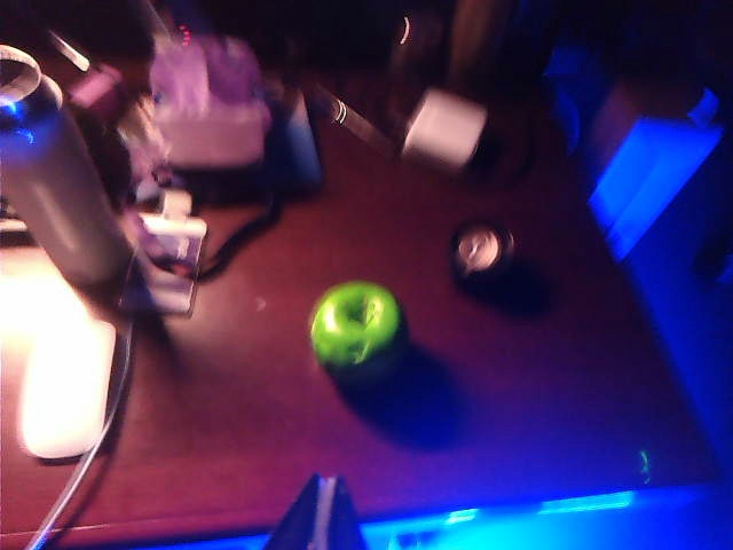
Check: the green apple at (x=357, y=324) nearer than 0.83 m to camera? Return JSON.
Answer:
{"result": true}
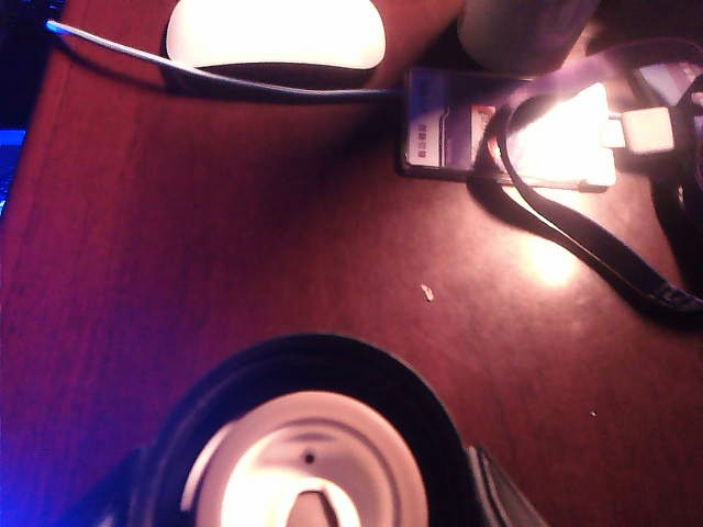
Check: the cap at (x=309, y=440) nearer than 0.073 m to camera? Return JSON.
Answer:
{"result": false}
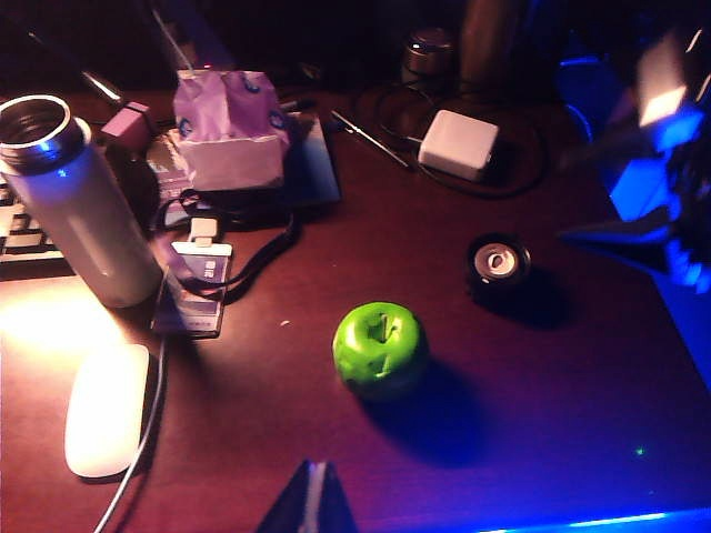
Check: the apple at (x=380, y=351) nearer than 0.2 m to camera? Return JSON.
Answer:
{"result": false}
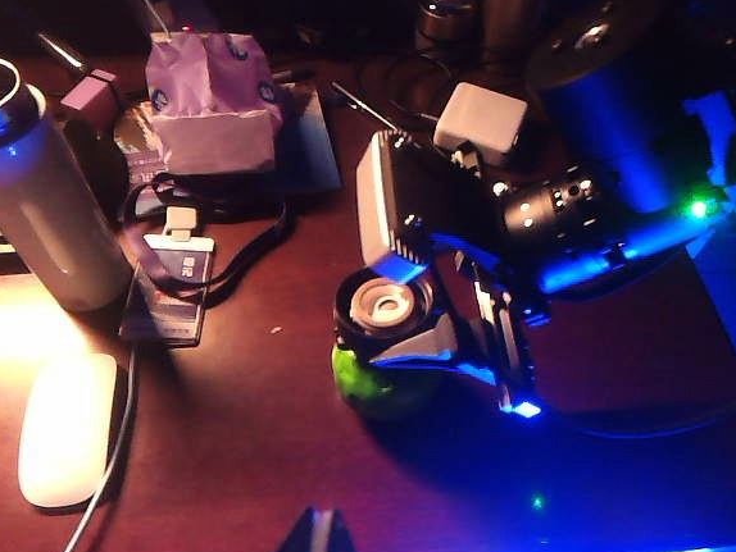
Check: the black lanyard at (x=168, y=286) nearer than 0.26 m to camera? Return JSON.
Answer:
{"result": false}
